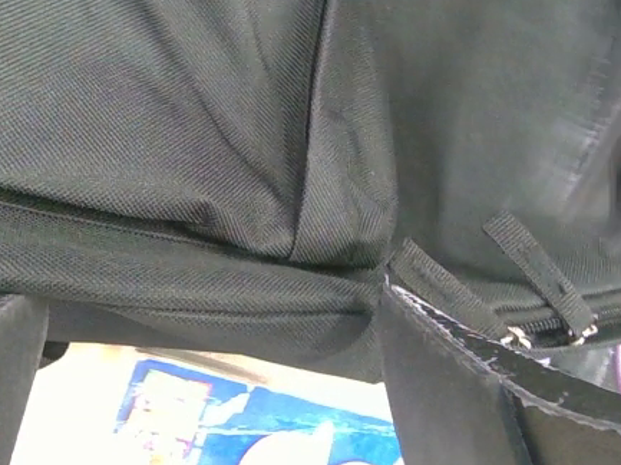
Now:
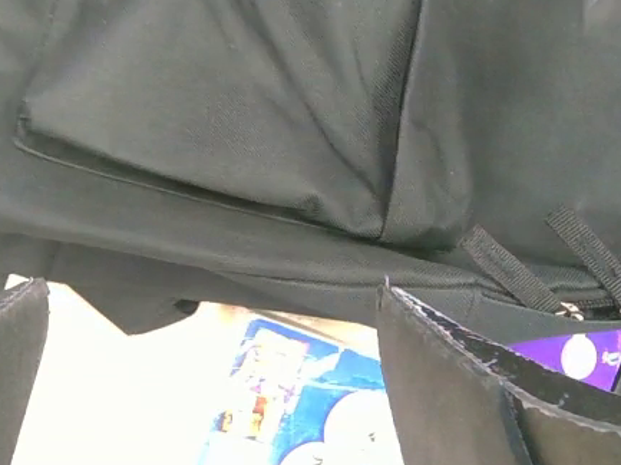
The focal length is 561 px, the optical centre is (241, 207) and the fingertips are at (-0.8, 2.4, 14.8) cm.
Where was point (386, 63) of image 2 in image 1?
[292, 39]
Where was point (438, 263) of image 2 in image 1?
[364, 283]
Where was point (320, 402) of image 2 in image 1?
[228, 452]
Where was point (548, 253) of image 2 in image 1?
[488, 268]
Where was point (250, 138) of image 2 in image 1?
[117, 131]
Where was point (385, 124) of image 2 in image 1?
[292, 113]
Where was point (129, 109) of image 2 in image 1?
out of view
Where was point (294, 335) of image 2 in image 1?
[193, 375]
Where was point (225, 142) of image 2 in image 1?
[82, 137]
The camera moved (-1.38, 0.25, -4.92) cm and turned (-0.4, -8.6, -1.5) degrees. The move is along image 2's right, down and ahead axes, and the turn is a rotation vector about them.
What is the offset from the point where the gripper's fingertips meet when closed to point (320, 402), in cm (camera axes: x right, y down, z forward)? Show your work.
In image 1: (228, 452)
Lens distortion: small
Without the rotation = (228, 452) rotated by (0.4, 8.6, 1.5) degrees = (306, 450)
Disparity in y = 450 - 402 = 48 px
Pixels from centre = 450 - 207 = 243 px
Depth = (focal length * move down - pixels from centre * move ahead) / disparity = (561 * 0.25 - 243 * (-4.92)) / 48 = (140.25 - (-1195.56)) / 48 = 1335.81 / 48 = 27.8 cm
Right of the camera = (x - centre x) * depth / focal length = (320 - 241) * 27.8 / 561 = 3.9 cm
Down from the camera = (y - centre y) * depth / focal length = (402 - 207) * 27.8 / 561 = 9.7 cm
Offset = (right, down, depth) - fingertips = (3.9, 9.7, 27.8) - (-0.8, 2.4, 14.8) = (4.7, 7.3, 13.0) cm
Between the fingers? no
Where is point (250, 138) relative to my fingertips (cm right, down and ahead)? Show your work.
In image 1: (117, 131)
Lens distortion: small
Without the rotation = (117, 131) rotated by (0.4, 8.6, 1.5) degrees = (205, 127)
Disparity in x = 205 - 250 = -45 px
Pixels from centre = 205 - 241 = -36 px
Depth = (focal length * move right - pixels from centre * move ahead) / disparity = (561 * (-1.38) - (-36) * (-4.92)) / (-45) = (-774.18 - 177.12) / (-45) = -951.3 / (-45) = 21.1 cm
Right of the camera = (x - centre x) * depth / focal length = (250 - 241) * 21.1 / 561 = 0.3 cm
Down from the camera = (y - centre y) * depth / focal length = (138 - 207) * 21.1 / 561 = -2.6 cm
Offset = (right, down, depth) - fingertips = (0.3, -2.6, 21.1) - (-0.8, 2.4, 14.8) = (1.1, -5.0, 6.3) cm
Between the fingers? no
